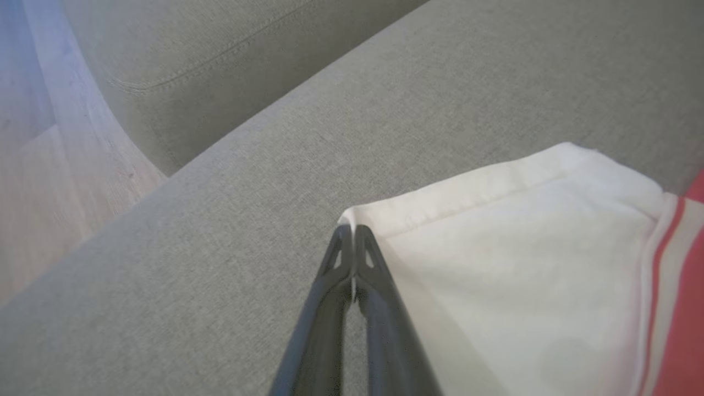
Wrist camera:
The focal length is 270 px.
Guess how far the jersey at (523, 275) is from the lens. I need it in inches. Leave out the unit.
4.5

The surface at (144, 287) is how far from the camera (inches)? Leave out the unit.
5.4

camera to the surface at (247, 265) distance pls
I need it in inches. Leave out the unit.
5.3

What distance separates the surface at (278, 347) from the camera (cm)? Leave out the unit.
11.6

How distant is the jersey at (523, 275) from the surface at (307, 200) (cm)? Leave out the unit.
10.7

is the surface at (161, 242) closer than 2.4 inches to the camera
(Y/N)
N.

